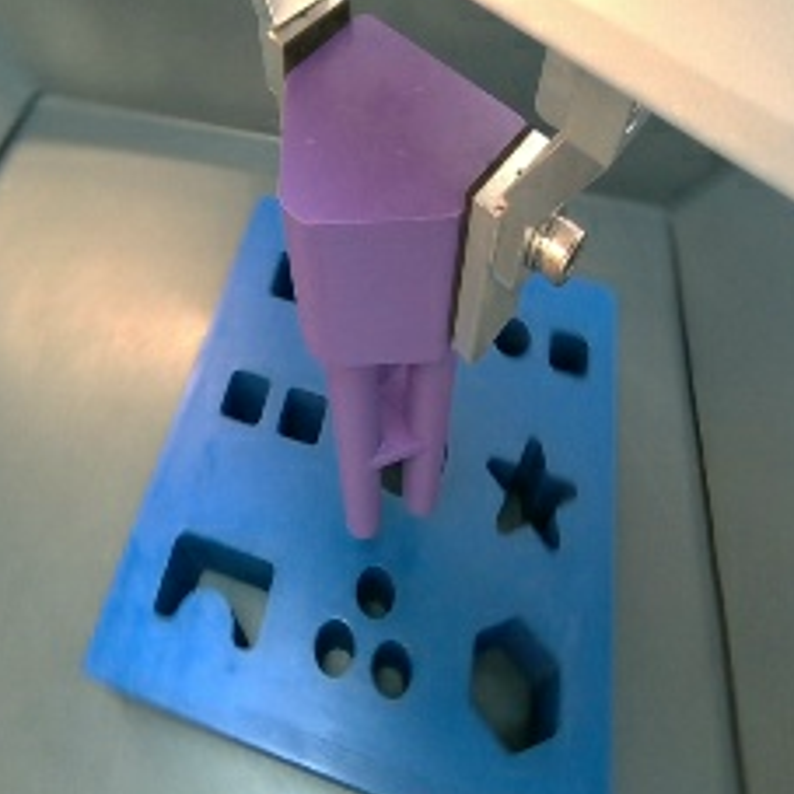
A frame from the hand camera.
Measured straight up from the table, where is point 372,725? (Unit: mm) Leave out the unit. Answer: 49
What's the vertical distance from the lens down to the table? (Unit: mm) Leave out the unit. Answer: 307
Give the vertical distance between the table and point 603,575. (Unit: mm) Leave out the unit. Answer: 49
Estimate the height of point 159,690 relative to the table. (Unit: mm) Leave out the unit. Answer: 49
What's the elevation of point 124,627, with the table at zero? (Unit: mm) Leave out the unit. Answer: 49
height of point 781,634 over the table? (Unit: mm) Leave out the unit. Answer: 28
